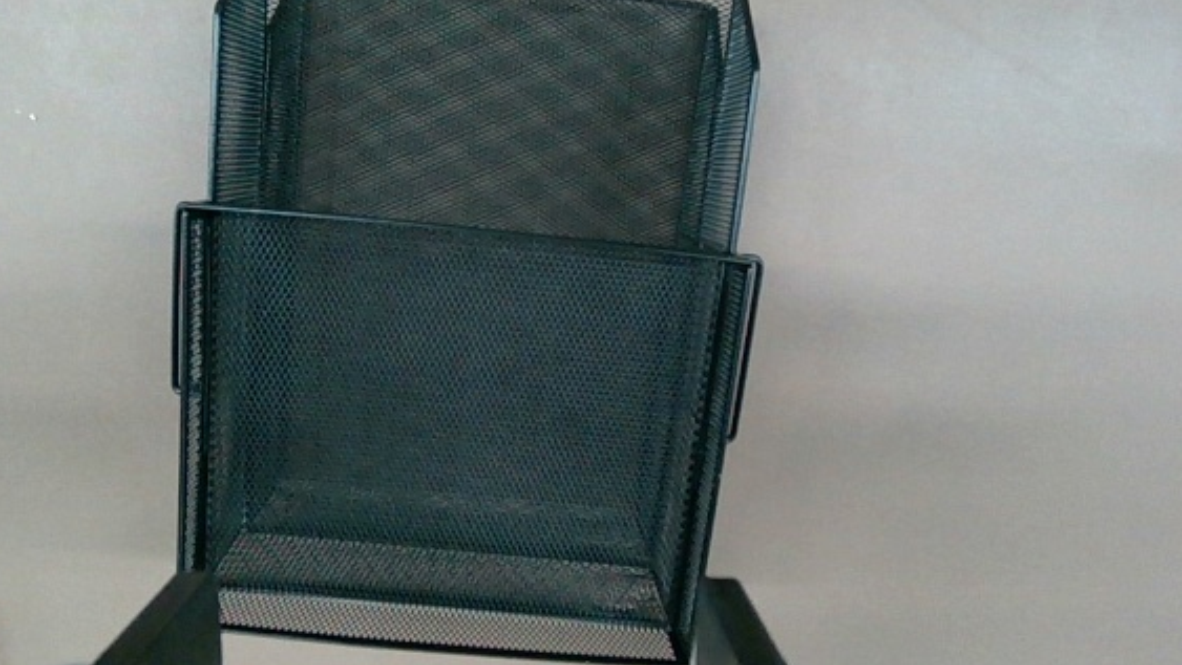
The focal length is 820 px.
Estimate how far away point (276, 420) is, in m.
0.500
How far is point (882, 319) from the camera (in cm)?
51.3
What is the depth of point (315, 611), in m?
0.390
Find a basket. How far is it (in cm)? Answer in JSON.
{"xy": [410, 82], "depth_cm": 48.5}
